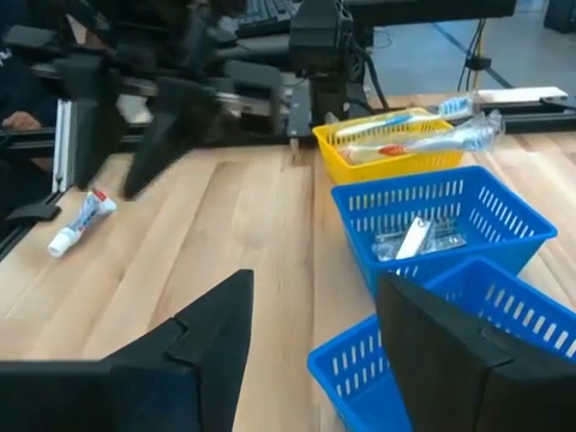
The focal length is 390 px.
Relative to the end effector, the white cap falls on the left.
The side of the gripper that the white toothpaste tube seen at 99,205 is on is the left.
The horizontal offset in the image from the tool tip to the yellow basket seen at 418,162 is 130 mm right.
The gripper's remaining advance to be level with the white toothpaste tube seen at 99,205 is 330 mm.
